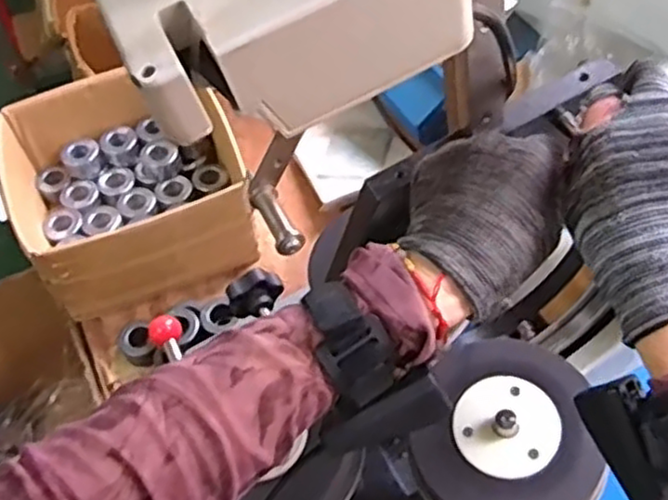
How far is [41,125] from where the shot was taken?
114.9cm

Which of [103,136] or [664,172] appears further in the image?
[103,136]

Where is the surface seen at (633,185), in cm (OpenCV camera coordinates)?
(14.2, -3.0, 34.2)

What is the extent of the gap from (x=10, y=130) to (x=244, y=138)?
379mm

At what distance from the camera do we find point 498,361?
1.705 feet

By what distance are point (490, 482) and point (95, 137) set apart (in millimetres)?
931

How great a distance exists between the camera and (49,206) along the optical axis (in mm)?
1182

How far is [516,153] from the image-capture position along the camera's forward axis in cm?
37.1

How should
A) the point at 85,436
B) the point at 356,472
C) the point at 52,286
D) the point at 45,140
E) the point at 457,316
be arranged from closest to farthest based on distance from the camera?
the point at 85,436 < the point at 457,316 < the point at 356,472 < the point at 52,286 < the point at 45,140

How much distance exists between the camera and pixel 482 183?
14.70 inches

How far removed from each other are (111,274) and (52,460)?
71.6 cm

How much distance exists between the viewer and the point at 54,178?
1.185 metres

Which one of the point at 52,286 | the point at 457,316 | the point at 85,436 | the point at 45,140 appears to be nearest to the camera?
the point at 85,436

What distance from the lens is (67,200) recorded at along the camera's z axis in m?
1.181

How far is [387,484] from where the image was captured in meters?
0.641

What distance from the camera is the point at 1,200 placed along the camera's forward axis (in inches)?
39.44

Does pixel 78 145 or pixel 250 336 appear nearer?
pixel 250 336

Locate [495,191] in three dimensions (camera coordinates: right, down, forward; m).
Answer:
(0.083, -0.030, 0.369)

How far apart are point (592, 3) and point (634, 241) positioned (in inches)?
30.34

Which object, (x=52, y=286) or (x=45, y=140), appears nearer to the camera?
(x=52, y=286)

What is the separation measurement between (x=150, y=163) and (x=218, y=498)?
900 millimetres

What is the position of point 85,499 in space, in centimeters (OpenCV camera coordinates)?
(-10.8, 10.9, 31.1)

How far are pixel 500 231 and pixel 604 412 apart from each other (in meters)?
0.107
